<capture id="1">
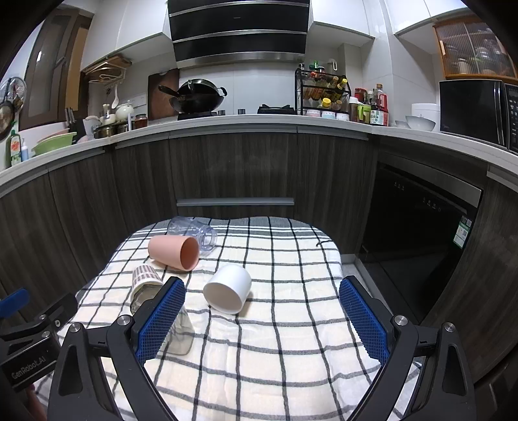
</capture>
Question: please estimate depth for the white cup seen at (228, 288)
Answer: 0.275 m

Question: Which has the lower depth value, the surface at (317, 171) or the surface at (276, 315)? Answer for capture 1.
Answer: the surface at (276, 315)

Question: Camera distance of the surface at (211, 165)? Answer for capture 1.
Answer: 0.863 m

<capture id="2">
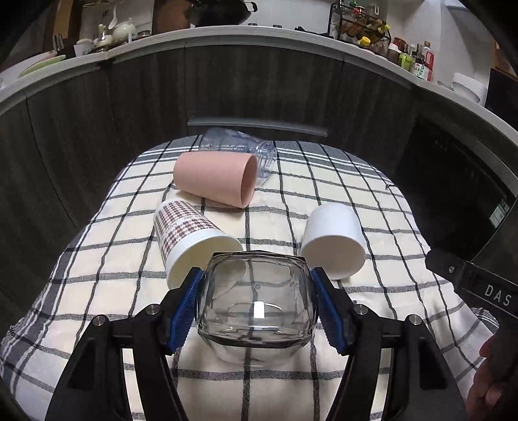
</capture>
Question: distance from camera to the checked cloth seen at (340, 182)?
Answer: 0.351 m

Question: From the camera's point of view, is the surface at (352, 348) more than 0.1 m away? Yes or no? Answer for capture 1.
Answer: yes

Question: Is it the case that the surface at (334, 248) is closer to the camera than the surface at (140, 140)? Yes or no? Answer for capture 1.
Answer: yes

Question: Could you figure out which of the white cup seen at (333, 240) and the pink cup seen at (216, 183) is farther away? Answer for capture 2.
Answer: the pink cup

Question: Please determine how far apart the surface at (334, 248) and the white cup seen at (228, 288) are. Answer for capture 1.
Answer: 0.308 m

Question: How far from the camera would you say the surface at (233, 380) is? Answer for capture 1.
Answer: 0.195 m

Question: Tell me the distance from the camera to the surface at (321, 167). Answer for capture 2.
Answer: 0.378 m

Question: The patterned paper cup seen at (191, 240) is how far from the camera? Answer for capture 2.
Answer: 0.142 m

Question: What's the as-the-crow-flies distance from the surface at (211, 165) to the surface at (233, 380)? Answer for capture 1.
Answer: 0.837 m

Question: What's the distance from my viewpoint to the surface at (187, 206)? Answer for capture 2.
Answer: 0.192 m

